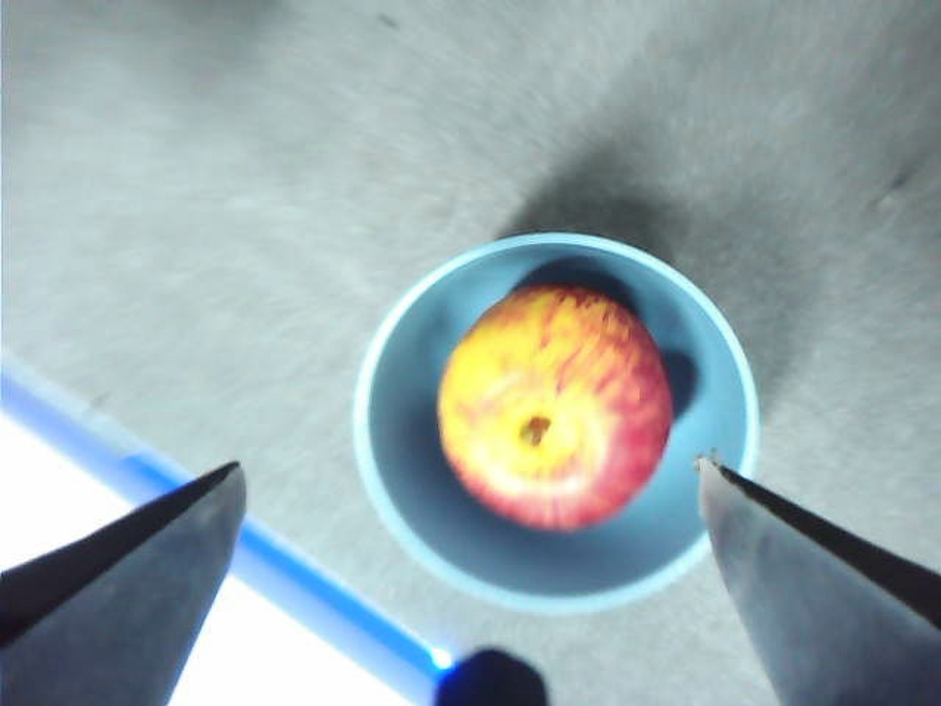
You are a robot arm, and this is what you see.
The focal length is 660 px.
Which direction on screen, down or up, brings the blue bowl near (393, 452) to the bright blue-edged strip near (309, 586)?
down
State whether the blue bowl near (393, 452) appears to the left or right of the gripper in the photo.
left
So in this frame, is the bright blue-edged strip near (309, 586) off to the right or the left of the gripper?
left
